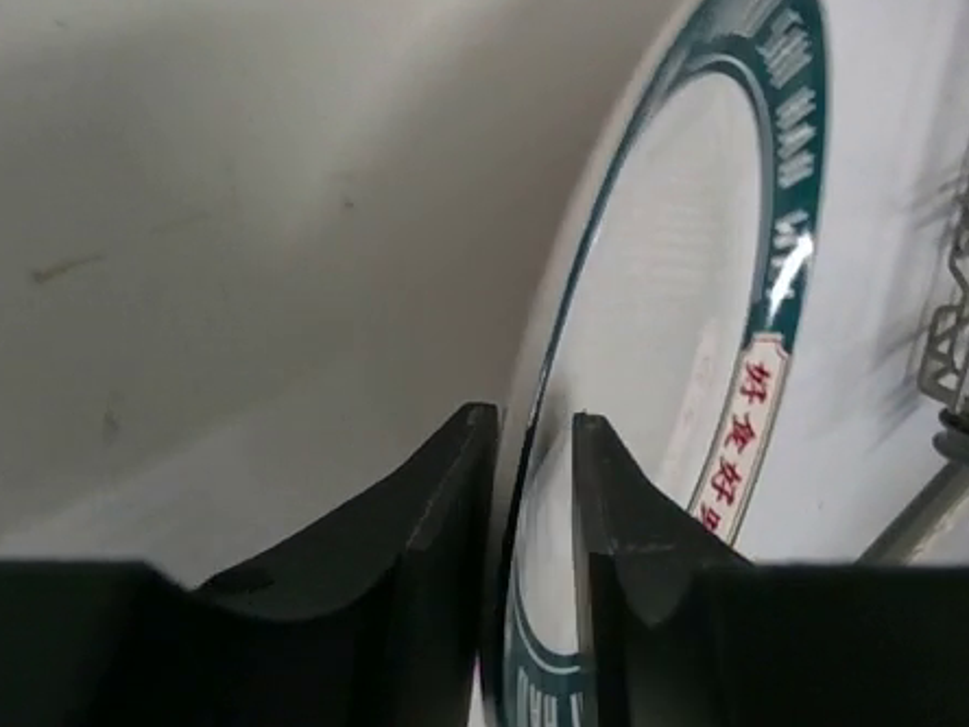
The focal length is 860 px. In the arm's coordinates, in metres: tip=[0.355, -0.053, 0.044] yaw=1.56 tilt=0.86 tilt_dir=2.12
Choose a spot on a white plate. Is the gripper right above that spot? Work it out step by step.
White plate: at (666, 304)
Where the gripper would land: (421, 365)
Gap right in the picture ~ 0.070 m
Gap up in the picture ~ -0.007 m, after correcting for the viewing angle (in raw pixels, the point is above the landing spot)
Picture right, in the arm's axes = (cos(yaw), sin(yaw)) = (cos(1.56), sin(1.56)) = (0.011, 1.000)
Picture up, in the arm's axes = (-sin(yaw), cos(yaw)) = (-1.000, 0.011)
Move = gap right * picture right + gap up * picture up = 0.070 * (0.011, 1.000) + (-0.007) * (-1.000, 0.011) = (0.008, 0.070) m
New position = tip + move = (0.355, -0.053) + (0.008, 0.070) = (0.363, 0.017) m
Length of the move = sqrt(0.008**2 + 0.070**2) = 0.070 m
Lined up (within 0.02 m)? 0.070 >= 0.02, so no
